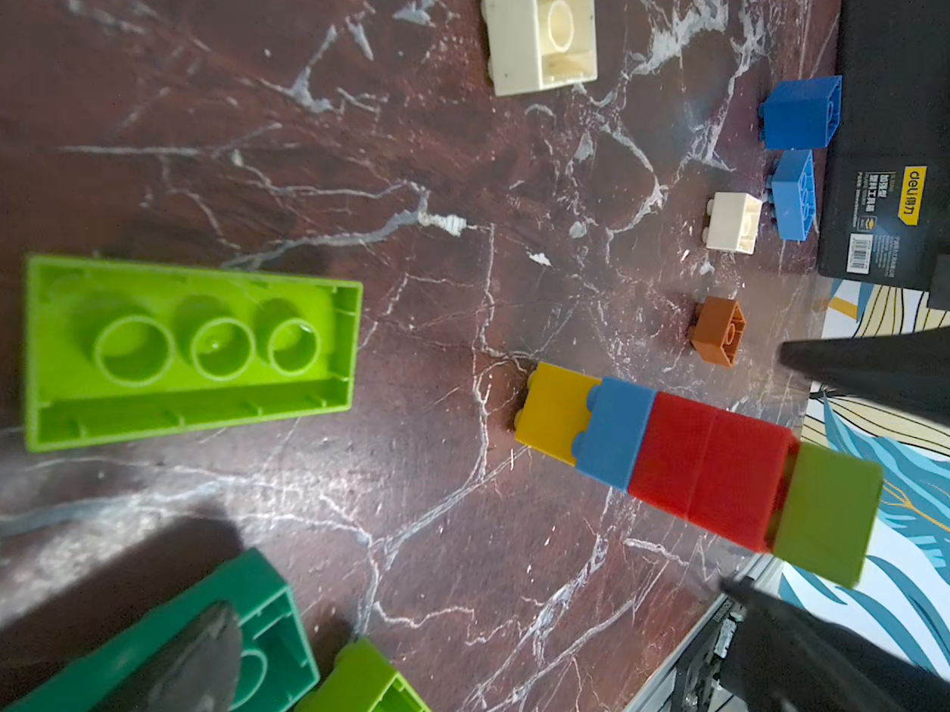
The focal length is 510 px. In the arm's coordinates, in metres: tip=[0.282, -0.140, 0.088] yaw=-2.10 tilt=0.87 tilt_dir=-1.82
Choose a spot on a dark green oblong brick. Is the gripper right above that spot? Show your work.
Dark green oblong brick: at (266, 626)
Where the gripper would land: (294, 478)
Gap right in the picture ≈ -0.020 m
Gap up in the picture ≈ -0.020 m
Picture right, in the arm's axes = (cos(yaw), sin(yaw)) = (cos(-2.10), sin(-2.10)) = (-0.505, -0.863)
Picture up, in the arm's axes = (-sin(yaw), cos(yaw)) = (0.863, -0.505)
Move = gap right × picture right + gap up × picture up = -0.020 × (-0.505, -0.863) + (-0.020) × (0.863, -0.505) = (-0.007, 0.027) m
Target = tip + move = (0.282, -0.140) + (-0.007, 0.027) = (0.275, -0.113) m
Distance to move = √((-0.007)² + 0.027²) = 0.028 m
Lined up (within 0.02 m)? 0.028 ≥ 0.02, so no
